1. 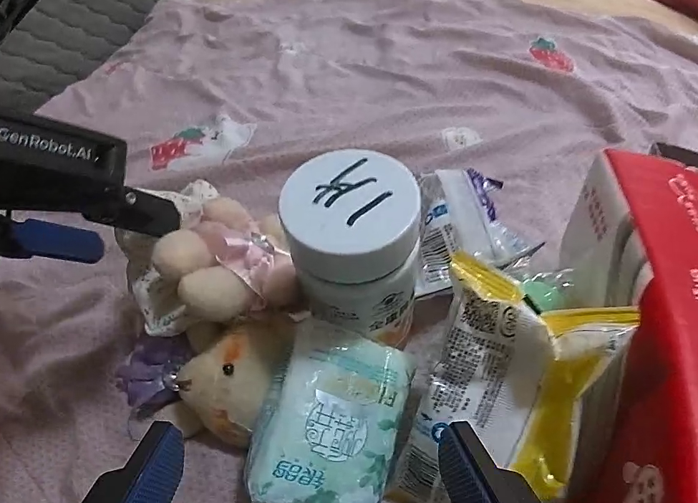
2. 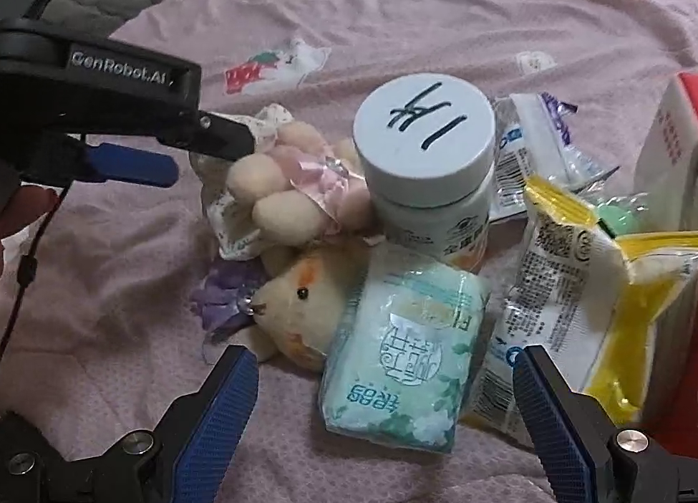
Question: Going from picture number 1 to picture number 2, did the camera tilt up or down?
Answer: Down.

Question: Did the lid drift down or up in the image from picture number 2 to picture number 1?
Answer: Down.

